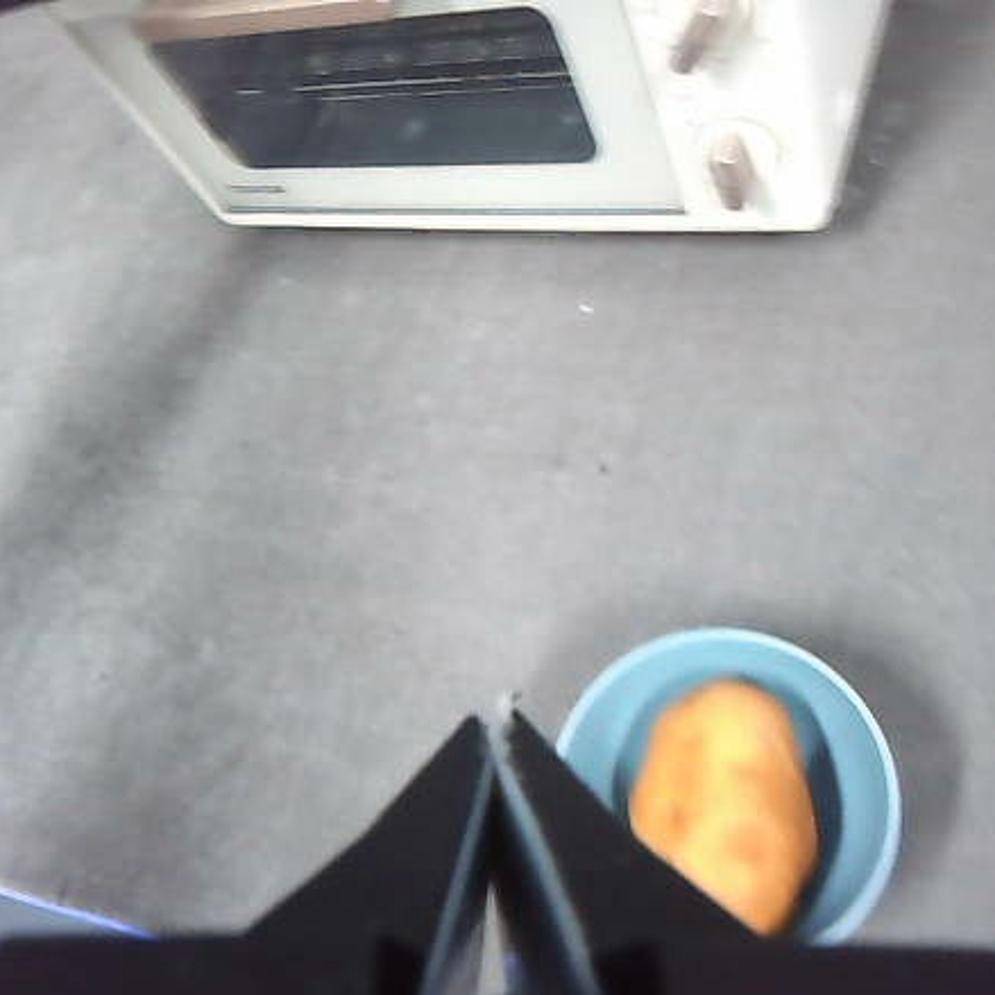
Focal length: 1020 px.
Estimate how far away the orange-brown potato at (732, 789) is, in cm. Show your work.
Actual size ~ 7.1 cm
Endpoints: (652, 729), (818, 854)
Size in pixels = sqrt((818 - 652)**2 + (854 - 729)**2) = 208 px
Depth = focal length * actual size / size in pixels = 1020 * 7.1 / 208 = 34.8 cm
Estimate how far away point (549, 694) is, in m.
0.46
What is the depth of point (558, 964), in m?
0.09
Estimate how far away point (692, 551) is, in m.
0.46
